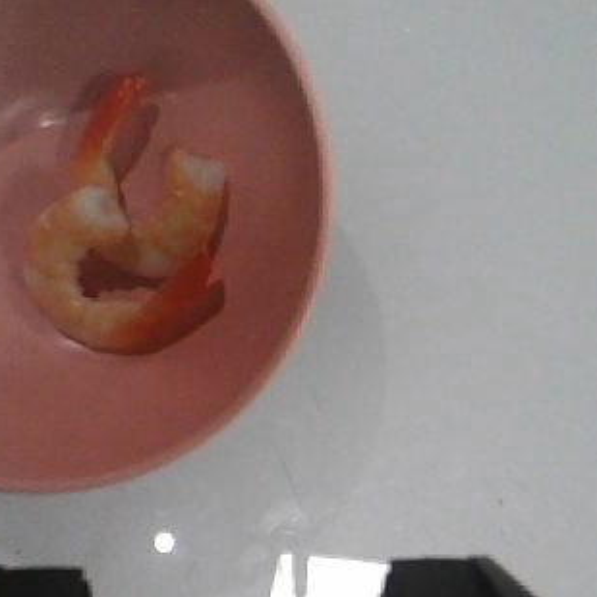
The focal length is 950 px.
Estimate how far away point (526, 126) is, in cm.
27.3
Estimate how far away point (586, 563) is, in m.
0.274
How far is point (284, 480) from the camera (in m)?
0.276
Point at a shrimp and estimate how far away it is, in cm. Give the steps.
Position in the image: (161, 246)
Opposite edges: (74, 190), (211, 261)
Span in the image = √((211 − 74)² + (261 − 190)²) = 154 px
True span ≈ 4.1 cm
Depth = focal length × true span / span in the image = 950 × 4.1 / 154 = 25.3 cm
